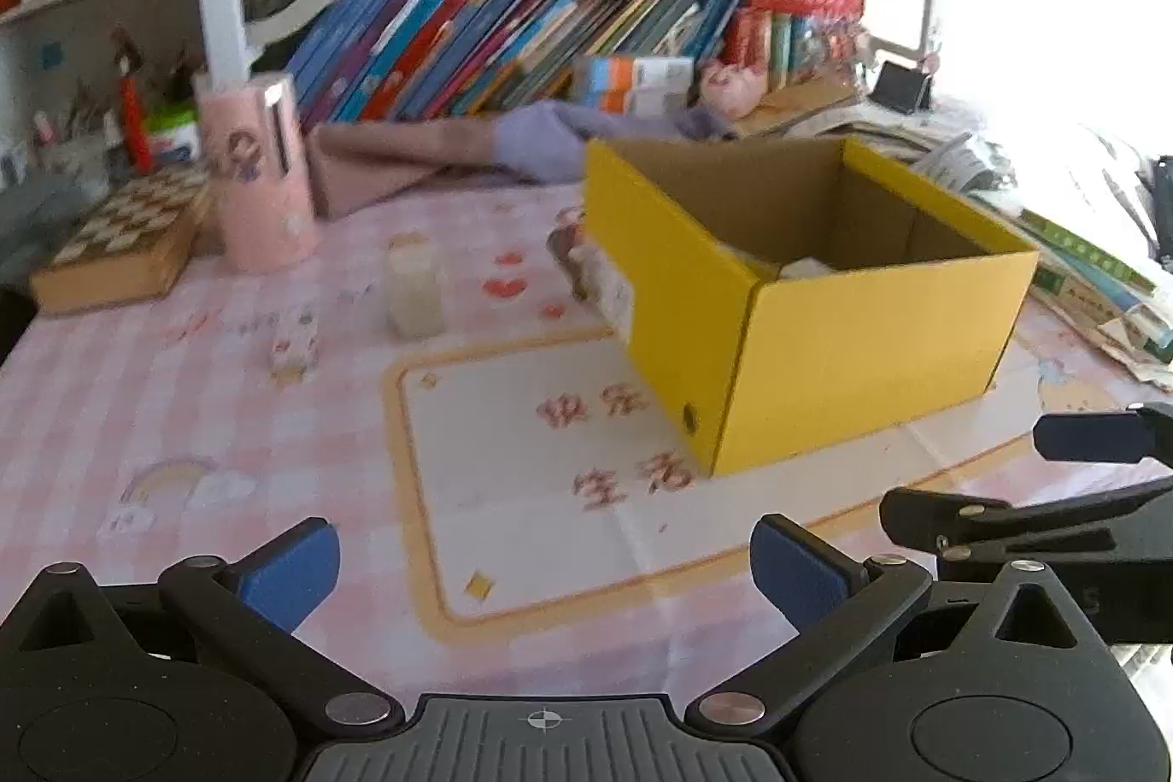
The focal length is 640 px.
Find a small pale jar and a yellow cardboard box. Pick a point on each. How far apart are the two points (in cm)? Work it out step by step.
Small pale jar: pixel (415, 291), depth ≈ 42.2 cm
Yellow cardboard box: pixel (828, 308), depth ≈ 28.5 cm
Difference in the image plane ≈ 22.5 cm
Depth difference = 42.2 − 28.5 = 13.7 cm
Distance = √(difference in the image plane² + depth difference²) = √(22.5² + 13.7²) = 26.3 cm
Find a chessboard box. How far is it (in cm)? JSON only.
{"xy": [119, 244], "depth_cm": 47.9}
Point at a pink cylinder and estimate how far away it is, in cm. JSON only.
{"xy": [260, 172], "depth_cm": 47.0}
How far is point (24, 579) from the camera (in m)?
0.255
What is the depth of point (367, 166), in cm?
63.6
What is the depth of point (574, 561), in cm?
29.5
